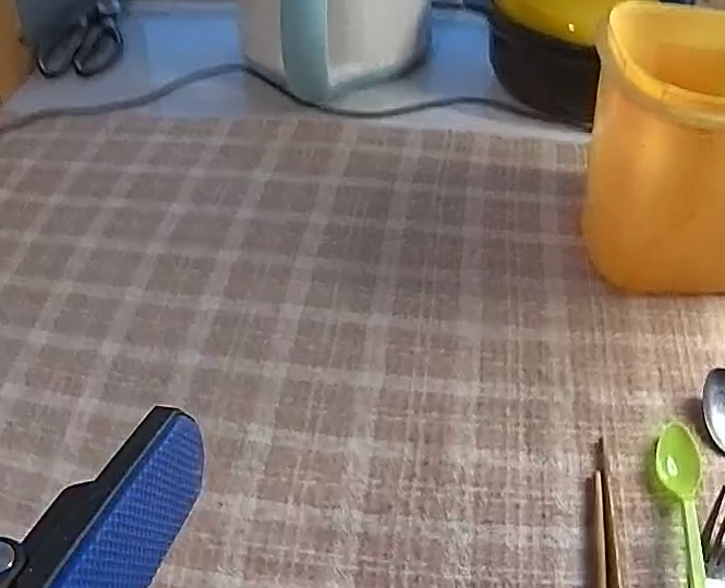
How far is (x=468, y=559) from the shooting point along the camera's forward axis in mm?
277

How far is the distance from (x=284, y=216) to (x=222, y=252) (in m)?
0.048

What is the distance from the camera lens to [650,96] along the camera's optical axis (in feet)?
0.911

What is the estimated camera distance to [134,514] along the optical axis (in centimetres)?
9.0

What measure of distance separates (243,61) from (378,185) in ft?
0.670

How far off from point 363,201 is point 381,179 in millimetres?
27

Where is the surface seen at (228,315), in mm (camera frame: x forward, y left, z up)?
(375, 76, -13)

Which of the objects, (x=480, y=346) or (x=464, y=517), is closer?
(x=464, y=517)

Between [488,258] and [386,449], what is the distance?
14.3 centimetres

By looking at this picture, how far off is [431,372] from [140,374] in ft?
0.510

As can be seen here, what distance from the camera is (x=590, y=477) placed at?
0.300 metres

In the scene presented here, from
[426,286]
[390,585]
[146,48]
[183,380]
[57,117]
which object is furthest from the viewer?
[146,48]

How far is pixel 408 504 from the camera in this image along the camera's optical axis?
29.7 centimetres

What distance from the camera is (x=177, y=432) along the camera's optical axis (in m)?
0.104

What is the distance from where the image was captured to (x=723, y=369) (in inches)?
12.46

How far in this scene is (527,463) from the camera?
12.13 inches

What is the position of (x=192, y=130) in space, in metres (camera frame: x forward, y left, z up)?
(0.500, 0.134, 0.123)

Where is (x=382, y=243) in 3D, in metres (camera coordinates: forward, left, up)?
(0.411, -0.012, 0.031)

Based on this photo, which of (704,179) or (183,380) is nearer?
(704,179)

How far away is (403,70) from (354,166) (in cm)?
13.4

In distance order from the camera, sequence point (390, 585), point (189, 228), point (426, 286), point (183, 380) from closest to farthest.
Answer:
point (390, 585) → point (183, 380) → point (426, 286) → point (189, 228)

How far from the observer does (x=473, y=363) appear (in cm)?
34.9

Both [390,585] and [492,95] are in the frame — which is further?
[492,95]
